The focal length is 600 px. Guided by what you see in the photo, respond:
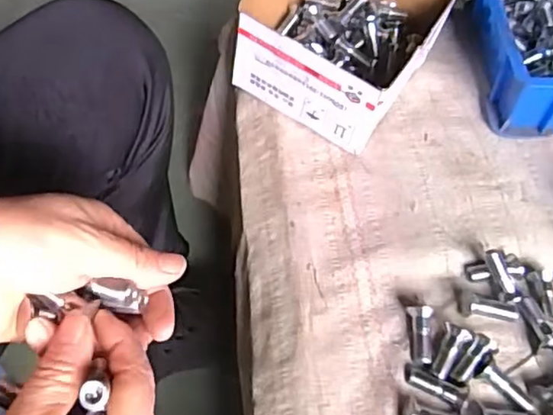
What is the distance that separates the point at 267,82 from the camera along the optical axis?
48.7 cm

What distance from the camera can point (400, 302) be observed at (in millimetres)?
437

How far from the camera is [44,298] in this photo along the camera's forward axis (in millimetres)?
280

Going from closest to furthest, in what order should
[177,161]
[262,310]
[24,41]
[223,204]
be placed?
[24,41], [262,310], [223,204], [177,161]

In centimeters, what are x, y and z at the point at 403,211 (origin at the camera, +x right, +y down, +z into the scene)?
(9.6, 0.1, 47.3)

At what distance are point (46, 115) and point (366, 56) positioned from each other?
0.881ft

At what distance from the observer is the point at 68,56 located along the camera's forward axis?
379 mm

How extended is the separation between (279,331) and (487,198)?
0.197m

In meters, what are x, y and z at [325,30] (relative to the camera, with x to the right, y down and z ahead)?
(0.042, -0.154, 0.507)

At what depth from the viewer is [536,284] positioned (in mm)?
453

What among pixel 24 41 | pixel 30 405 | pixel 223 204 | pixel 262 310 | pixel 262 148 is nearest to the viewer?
pixel 30 405

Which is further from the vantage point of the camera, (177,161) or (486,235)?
(177,161)

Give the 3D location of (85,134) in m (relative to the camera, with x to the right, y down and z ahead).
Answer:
(-0.130, -0.050, 0.393)

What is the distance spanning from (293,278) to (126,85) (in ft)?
0.584

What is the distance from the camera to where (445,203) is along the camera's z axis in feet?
1.578

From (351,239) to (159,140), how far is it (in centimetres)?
16.1

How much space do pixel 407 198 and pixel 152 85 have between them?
0.708 ft

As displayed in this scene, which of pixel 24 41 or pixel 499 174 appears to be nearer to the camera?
pixel 24 41

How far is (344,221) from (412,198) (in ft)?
0.195

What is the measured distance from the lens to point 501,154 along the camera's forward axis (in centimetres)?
50.9

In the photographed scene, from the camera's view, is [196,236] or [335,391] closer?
[335,391]

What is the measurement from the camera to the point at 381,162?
494mm

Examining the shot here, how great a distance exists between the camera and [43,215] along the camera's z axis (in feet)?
0.872
